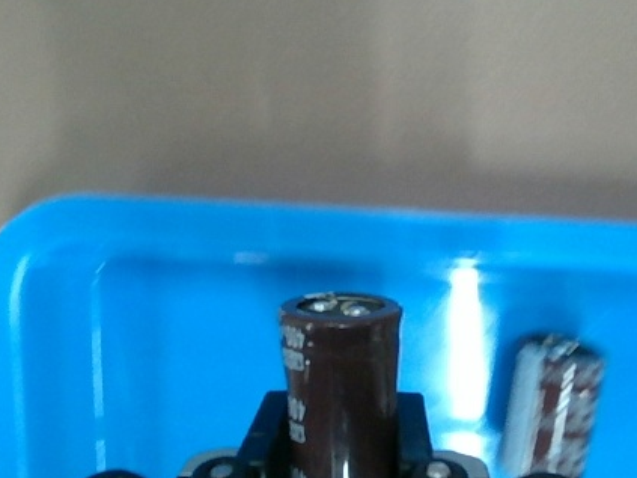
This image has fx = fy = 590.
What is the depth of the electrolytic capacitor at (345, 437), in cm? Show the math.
Physical size: about 2.5 cm
Opposite edges: (289, 437), (398, 437)
Size in the image = 398 - 289 = 109 px
Distance = focal length * physical size / size in the image = 590 * 2.5 / 109 = 13.5 cm
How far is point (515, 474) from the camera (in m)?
0.198
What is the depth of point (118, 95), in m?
0.199
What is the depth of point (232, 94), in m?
0.199
